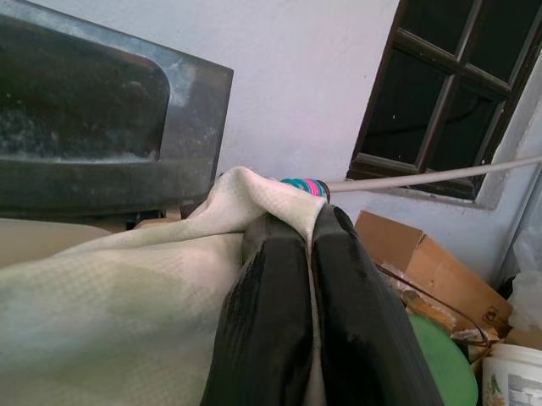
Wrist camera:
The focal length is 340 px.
Question: What's the depth of point [496, 210] in this frame? A rough figure will do. Reply in plain English.
Answer: Estimated at 130 centimeters.

Question: What's the depth of point [218, 41] in this frame? A rough figure will do. Reply in plain English.
Answer: Estimated at 60 centimeters.

Question: What's the depth of point [313, 96] in this frame? A rough figure will do. Reply in plain English.
Answer: Estimated at 73 centimeters.

Question: What's the depth of point [256, 185] in this frame? A rough figure will do. Reply in plain English.
Answer: Estimated at 9 centimeters.

Question: What's the depth of point [430, 150] in this frame? A rough figure will do. Reply in plain English.
Answer: Estimated at 106 centimeters.

